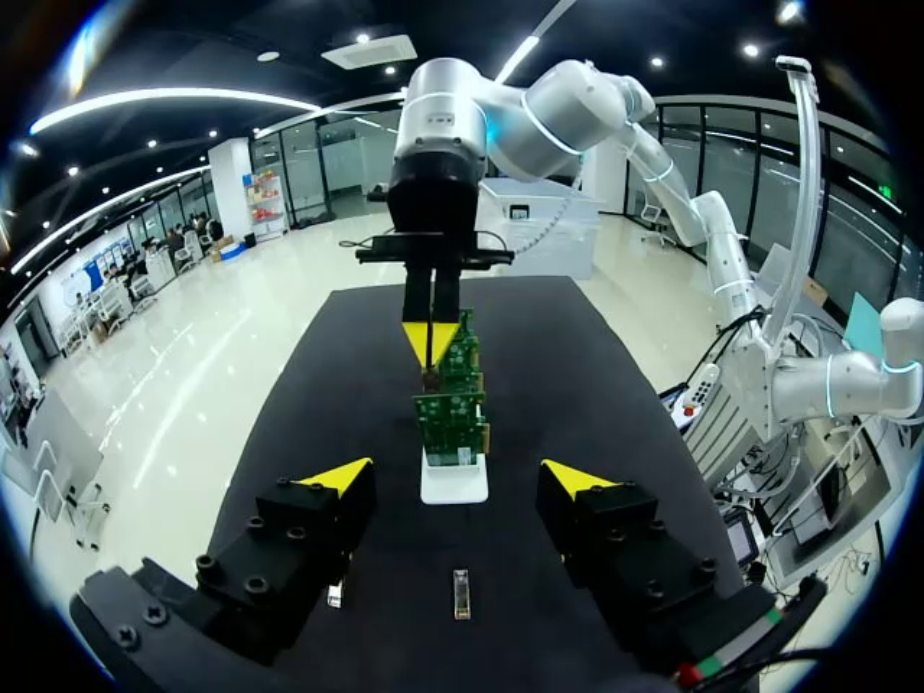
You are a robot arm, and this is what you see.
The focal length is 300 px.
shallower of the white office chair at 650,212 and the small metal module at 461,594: small metal module
